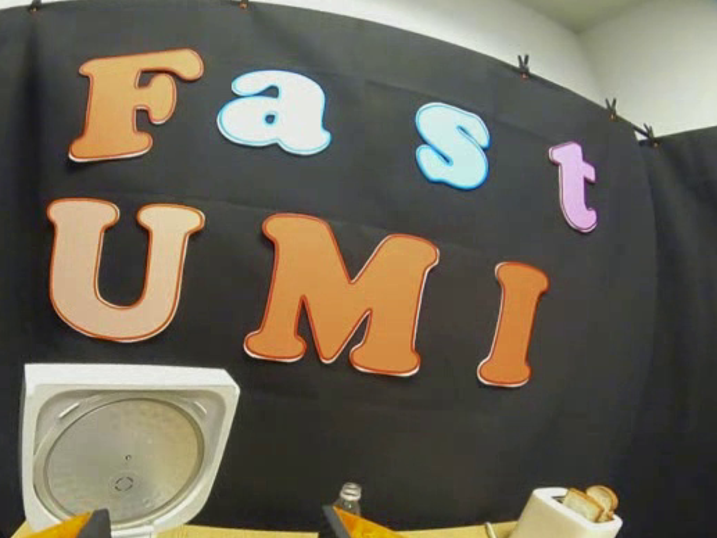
* **the surface at (247, 49) depth estimate:** 0.83 m
* **the surface at (549, 419) z-depth:** 0.94 m
* **depth reading for the surface at (422, 479):** 0.83 m
* **the surface at (169, 194) range from camera:** 0.75 m
* **the surface at (355, 257) z-depth:** 0.83 m
* **the surface at (422, 479) to the surface at (462, 358) straight line:** 0.29 m
* **lens-to-surface at (481, 537) distance:** 0.79 m
